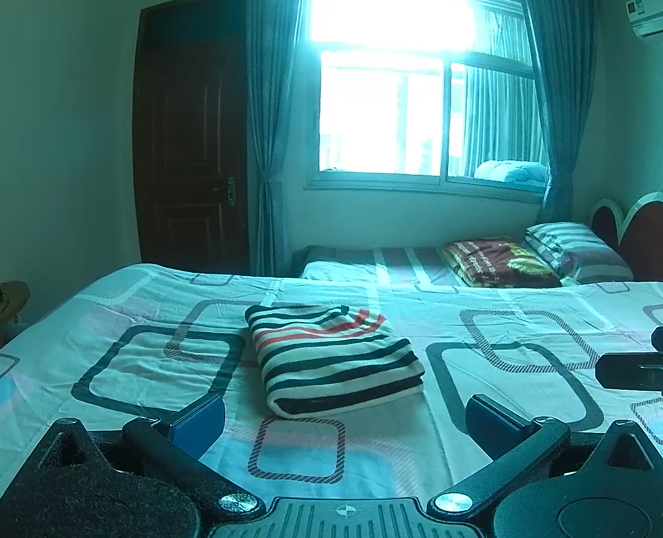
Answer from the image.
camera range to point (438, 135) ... 7 ft
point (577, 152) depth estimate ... 7 ft
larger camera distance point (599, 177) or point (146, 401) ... point (599, 177)
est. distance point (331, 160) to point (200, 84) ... 3 ft
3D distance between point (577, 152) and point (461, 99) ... 3 ft
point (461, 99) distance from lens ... 8 ft
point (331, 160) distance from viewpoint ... 8 ft
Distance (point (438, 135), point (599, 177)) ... 4 ft
